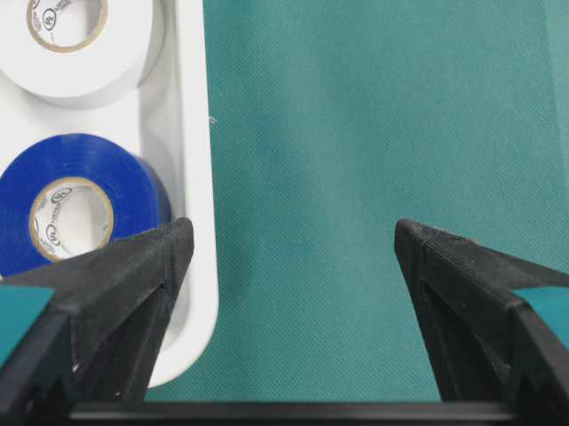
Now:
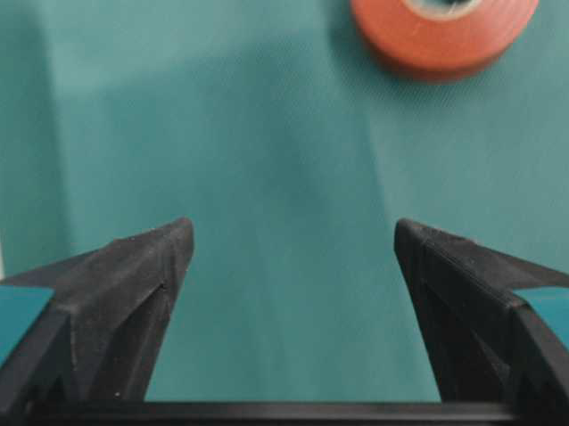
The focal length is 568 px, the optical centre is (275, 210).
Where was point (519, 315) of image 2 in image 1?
on the gripper
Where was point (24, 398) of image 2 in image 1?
on the gripper
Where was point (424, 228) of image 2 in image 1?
on the gripper
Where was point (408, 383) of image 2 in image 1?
[550, 215]
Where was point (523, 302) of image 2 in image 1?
on the gripper
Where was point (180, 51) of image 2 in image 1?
out of view
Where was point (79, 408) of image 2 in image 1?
on the gripper
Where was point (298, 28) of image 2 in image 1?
out of view
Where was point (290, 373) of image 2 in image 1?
[438, 192]
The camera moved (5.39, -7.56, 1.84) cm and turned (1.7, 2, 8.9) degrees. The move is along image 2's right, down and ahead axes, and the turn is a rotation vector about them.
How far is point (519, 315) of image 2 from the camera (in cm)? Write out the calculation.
Match in image 1: it moves with the camera, so can't triangulate
Estimated depth ≈ 9.2 cm
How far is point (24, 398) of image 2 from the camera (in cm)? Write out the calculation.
Match in image 1: it moves with the camera, so can't triangulate
Estimated depth ≈ 8.8 cm
